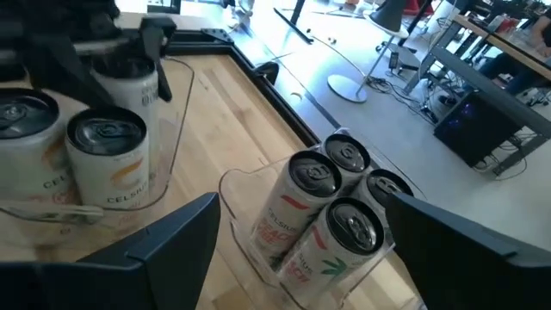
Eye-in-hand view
measured depth of the silver soda can at column 108, row 146: 8.2 in
the silver soda can at column 108, row 146 overall length: 3.3 in
